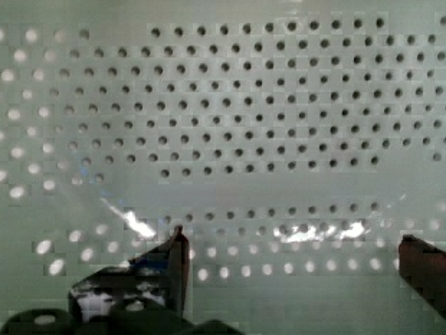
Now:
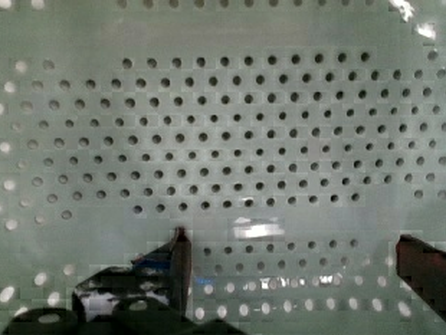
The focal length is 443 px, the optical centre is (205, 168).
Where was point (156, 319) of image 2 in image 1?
on the gripper
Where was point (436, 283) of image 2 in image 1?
on the gripper
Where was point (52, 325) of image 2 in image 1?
on the gripper
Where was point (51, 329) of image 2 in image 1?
on the gripper
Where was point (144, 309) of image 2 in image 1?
on the gripper
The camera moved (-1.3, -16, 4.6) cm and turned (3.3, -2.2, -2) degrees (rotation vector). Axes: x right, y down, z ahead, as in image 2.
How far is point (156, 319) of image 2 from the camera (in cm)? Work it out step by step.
Same point in image 1: it moves with the camera, so can't triangulate
Depth ≈ 9.8 cm
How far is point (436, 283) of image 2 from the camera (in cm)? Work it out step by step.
Same point in image 1: it moves with the camera, so can't triangulate
Depth ≈ 14.5 cm
